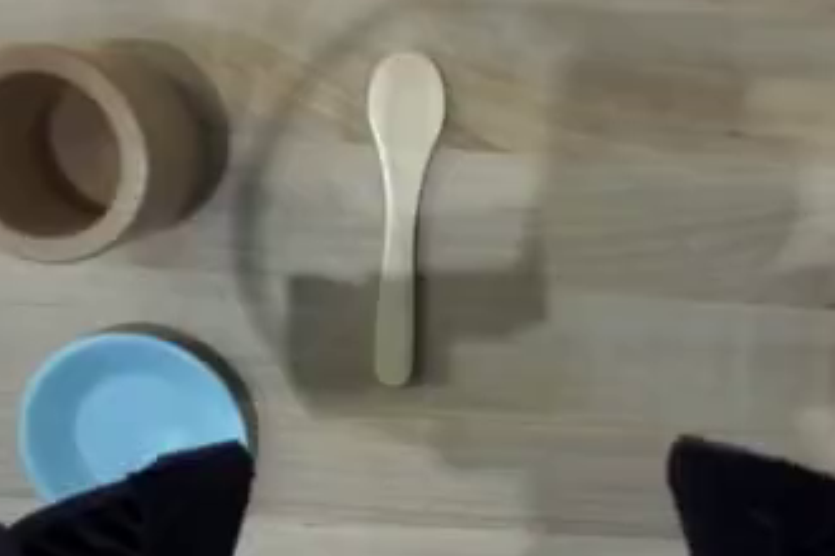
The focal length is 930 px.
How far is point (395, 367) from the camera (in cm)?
32.1
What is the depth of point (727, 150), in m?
0.304
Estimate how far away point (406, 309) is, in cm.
31.6
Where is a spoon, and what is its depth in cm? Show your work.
Position in the image: (408, 87)
Edges: (407, 54), (407, 382)
Span in pixels = 382 − 54 = 328 px
Physical span ≈ 10.8 cm
Distance from the camera = focal length × physical span ÷ span in pixels = 930 × 10.8 ÷ 328 = 30.6 cm
